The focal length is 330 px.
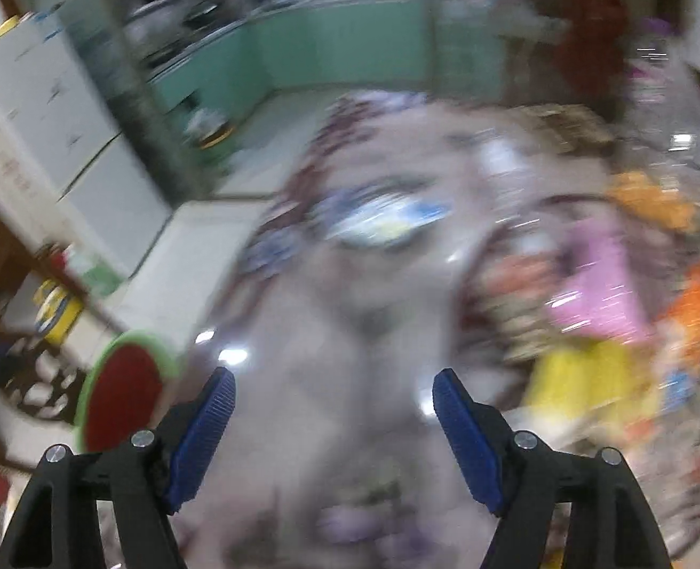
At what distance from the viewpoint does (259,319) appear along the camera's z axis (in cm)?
29.4

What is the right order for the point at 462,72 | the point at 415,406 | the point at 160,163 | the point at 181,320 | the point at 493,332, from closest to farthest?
1. the point at 415,406
2. the point at 493,332
3. the point at 462,72
4. the point at 181,320
5. the point at 160,163

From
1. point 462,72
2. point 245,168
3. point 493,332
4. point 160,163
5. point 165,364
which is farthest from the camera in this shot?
point 245,168

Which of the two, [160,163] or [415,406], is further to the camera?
[160,163]

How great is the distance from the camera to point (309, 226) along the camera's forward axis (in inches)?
13.82

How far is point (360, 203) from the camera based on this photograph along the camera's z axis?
35.9cm

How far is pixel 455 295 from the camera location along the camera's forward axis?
10.90 inches

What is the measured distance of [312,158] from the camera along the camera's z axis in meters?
0.426

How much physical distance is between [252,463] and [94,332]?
64.90 inches

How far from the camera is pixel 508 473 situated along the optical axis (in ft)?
0.212

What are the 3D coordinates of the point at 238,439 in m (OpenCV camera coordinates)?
(-0.088, 0.124, 0.232)

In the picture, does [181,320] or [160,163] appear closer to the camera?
[181,320]

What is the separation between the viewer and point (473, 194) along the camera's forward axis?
344mm

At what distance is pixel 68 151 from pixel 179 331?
969 millimetres

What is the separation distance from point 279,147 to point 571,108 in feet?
5.789

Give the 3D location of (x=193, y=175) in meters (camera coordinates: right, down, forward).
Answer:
(-0.839, -0.593, 1.562)

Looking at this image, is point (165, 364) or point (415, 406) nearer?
point (415, 406)

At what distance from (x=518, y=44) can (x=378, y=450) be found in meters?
1.065

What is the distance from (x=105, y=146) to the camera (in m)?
1.143

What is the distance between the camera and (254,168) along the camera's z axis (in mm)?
1768

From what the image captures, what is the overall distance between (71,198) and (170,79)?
34.00 inches

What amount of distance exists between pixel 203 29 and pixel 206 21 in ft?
0.261

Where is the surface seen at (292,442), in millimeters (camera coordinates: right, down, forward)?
(-43, 120, 227)
